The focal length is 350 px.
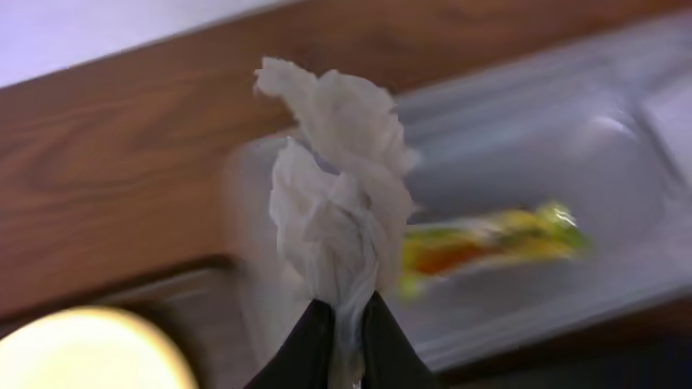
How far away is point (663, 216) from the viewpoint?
266 millimetres

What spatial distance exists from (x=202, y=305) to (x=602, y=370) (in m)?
0.289

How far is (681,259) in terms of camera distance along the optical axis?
0.259m

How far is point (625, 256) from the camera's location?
260mm

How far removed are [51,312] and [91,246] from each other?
2.16 inches

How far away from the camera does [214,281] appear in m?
0.271

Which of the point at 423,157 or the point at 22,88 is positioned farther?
the point at 22,88

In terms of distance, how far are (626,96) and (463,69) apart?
13.7 centimetres

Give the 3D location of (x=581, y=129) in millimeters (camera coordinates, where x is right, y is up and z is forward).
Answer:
(201, 54, 293)

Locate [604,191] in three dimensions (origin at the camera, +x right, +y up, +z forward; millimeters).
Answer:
(209, 1, 277)

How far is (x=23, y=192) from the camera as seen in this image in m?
0.302

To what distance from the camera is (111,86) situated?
33.0 centimetres

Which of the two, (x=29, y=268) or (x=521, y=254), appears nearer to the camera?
(x=521, y=254)

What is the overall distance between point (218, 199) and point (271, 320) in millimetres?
107

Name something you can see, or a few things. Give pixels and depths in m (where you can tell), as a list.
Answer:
- tissue (336, 184)
- tub (616, 130): 0.291 m
- motion-blurred wrapper (487, 243): 0.250 m

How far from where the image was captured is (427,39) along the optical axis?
12.99 inches

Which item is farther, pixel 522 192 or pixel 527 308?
pixel 522 192

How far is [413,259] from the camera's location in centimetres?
24.9
